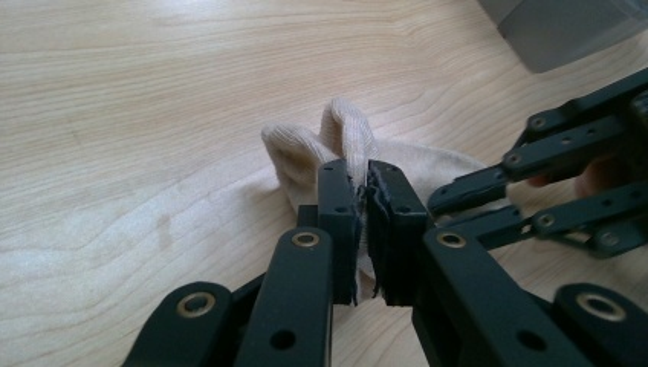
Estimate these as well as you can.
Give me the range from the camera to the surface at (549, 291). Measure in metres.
around 0.208m

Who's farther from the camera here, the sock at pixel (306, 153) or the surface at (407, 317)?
the surface at (407, 317)

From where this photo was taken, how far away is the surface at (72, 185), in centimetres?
around 14.4cm

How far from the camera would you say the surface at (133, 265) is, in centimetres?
around 14.1cm

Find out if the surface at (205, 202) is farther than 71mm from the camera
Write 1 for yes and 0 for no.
1

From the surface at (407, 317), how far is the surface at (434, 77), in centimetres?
around 17.2cm

